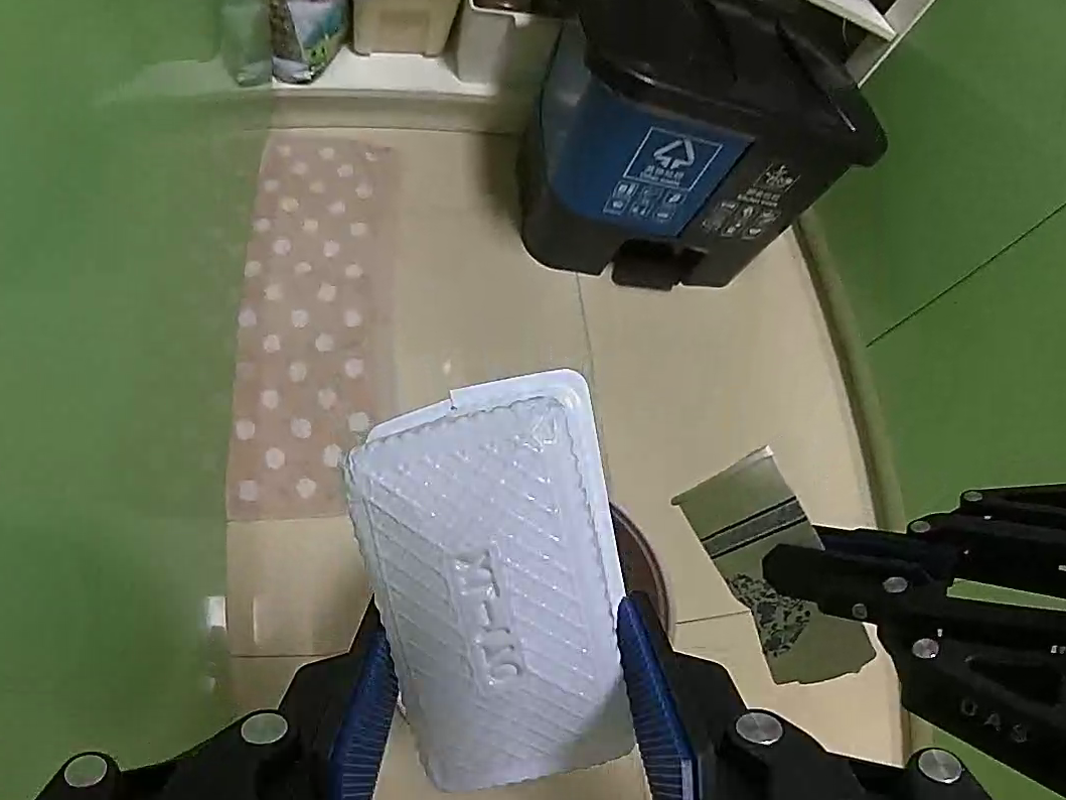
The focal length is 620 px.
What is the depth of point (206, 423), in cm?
53.3
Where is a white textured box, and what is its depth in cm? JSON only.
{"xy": [479, 506], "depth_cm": 10.0}
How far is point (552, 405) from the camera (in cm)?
10.0
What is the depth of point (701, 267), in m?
0.85
